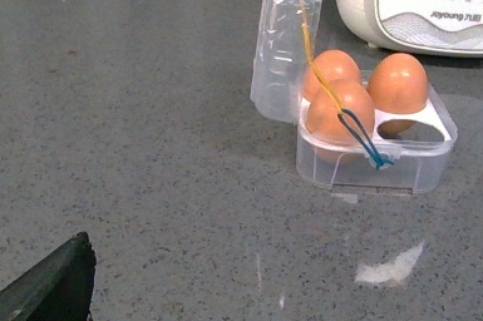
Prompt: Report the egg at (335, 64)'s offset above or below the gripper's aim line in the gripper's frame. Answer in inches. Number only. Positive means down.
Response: 2.0

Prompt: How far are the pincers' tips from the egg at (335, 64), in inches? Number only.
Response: 9.9

